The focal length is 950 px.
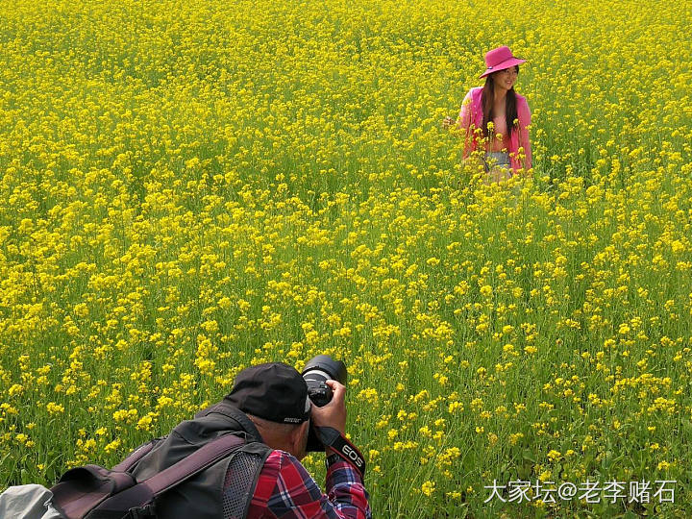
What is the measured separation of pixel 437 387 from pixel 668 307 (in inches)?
51.1

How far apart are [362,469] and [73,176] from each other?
17.1ft

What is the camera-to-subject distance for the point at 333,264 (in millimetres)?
5363

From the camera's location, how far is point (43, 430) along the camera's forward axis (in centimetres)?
410

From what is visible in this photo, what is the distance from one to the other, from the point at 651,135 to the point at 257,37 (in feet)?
21.9

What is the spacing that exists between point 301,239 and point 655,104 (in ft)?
14.7

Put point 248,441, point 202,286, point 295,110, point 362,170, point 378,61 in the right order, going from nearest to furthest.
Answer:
point 248,441, point 202,286, point 362,170, point 295,110, point 378,61

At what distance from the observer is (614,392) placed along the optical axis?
4.04 m

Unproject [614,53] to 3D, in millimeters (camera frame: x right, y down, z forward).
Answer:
(2844, -2182, 10039)

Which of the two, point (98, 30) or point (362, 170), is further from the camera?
point (98, 30)

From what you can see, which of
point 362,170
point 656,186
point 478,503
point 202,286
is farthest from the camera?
point 362,170

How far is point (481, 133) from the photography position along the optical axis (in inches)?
269

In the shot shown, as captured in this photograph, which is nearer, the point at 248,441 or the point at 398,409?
the point at 248,441

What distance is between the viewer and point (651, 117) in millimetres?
7855

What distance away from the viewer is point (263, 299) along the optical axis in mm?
5047

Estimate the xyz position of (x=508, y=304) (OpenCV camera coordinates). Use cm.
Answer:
(86, 24, 503)

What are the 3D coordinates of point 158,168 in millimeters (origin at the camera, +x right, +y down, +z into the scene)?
(-1546, -747, 7801)

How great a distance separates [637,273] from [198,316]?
92.3 inches

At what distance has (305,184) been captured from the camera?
7758 millimetres

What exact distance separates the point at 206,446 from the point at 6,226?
14.3 feet

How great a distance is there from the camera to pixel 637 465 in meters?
3.97

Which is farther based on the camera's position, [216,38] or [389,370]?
[216,38]

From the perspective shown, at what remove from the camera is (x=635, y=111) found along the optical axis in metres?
8.53
